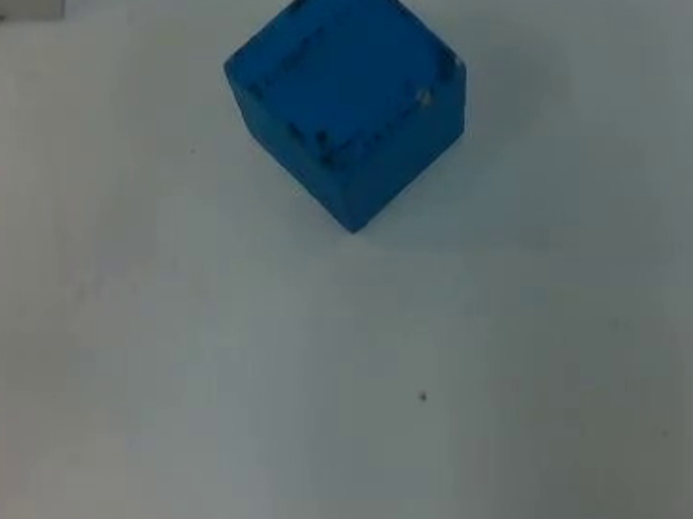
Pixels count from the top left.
To grasp the blue block at (350,91), the gripper must open about 6 cm.
